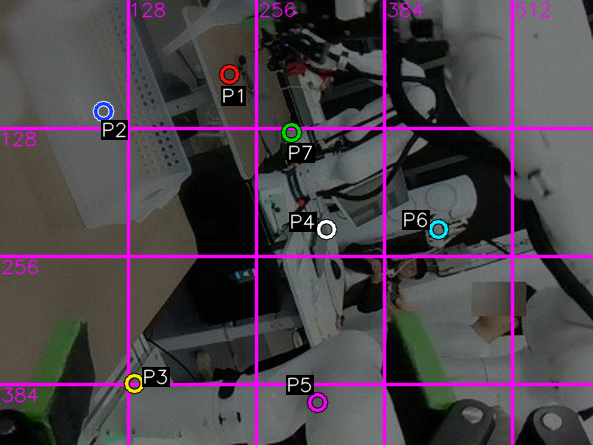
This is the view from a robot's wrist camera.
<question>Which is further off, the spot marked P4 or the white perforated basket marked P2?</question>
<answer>spot marked P4</answer>
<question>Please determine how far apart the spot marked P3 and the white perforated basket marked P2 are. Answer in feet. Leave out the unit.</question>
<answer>1.4</answer>
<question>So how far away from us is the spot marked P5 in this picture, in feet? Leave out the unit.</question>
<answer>2.3</answer>
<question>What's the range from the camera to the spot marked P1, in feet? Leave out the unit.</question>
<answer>6.0</answer>
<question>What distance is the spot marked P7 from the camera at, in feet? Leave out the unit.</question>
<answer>8.4</answer>
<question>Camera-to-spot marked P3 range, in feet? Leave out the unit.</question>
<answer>2.7</answer>
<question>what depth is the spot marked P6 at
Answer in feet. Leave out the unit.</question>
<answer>9.3</answer>
